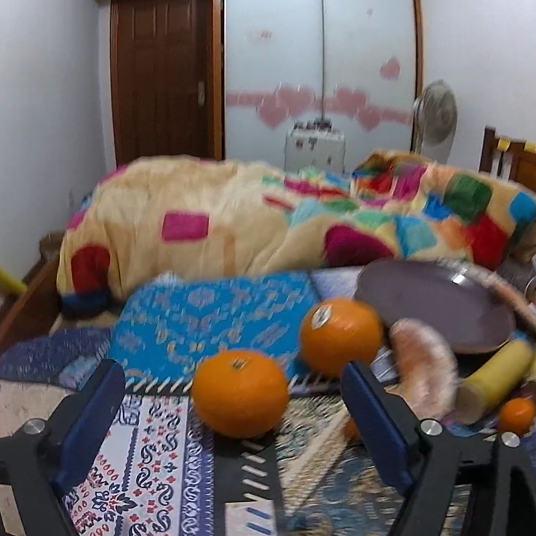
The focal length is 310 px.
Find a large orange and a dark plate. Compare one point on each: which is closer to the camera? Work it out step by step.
Large orange: pixel (239, 392), depth ≈ 17.2 cm
Dark plate: pixel (473, 319), depth ≈ 26.7 cm
Depths: 17.2 < 26.7
Closer: large orange
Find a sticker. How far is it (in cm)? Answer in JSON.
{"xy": [321, 317], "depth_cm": 22.2}
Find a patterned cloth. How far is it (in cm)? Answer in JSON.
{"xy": [194, 219], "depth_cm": 60.4}
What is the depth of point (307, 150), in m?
1.67
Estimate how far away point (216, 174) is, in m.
0.92
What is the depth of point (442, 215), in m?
0.68
